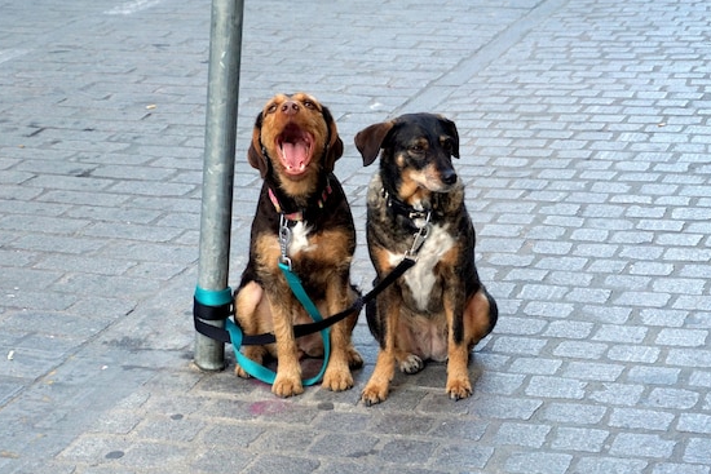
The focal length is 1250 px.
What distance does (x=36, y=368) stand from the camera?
5.75 meters

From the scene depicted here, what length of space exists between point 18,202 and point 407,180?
12.0 feet

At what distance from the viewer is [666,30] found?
11.8 meters

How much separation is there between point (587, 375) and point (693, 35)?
6.84m

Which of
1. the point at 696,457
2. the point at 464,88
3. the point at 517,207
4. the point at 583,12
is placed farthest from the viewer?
the point at 583,12

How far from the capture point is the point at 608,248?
694cm

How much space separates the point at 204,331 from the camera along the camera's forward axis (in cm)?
561

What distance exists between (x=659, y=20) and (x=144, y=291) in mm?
7375

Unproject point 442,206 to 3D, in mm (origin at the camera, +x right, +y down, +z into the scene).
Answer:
(363, -129, 5221)

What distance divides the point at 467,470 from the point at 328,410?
790 mm

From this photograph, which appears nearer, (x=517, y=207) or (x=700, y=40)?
(x=517, y=207)

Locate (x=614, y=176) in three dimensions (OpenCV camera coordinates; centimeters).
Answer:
(167, -39, 812)

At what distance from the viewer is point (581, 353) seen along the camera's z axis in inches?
225

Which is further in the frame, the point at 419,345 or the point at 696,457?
the point at 419,345

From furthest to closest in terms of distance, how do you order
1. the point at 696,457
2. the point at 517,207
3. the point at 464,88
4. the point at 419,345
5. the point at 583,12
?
1. the point at 583,12
2. the point at 464,88
3. the point at 517,207
4. the point at 419,345
5. the point at 696,457

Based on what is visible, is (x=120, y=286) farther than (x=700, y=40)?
No

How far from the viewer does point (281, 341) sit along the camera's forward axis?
5473mm

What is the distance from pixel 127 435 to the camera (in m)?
5.12

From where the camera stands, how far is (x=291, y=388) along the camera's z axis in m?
5.46

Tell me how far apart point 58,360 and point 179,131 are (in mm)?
3753

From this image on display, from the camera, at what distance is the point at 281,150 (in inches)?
205

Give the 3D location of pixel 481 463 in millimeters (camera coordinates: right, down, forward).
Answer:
(481, 863, 4799)

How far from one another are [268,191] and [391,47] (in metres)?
6.32
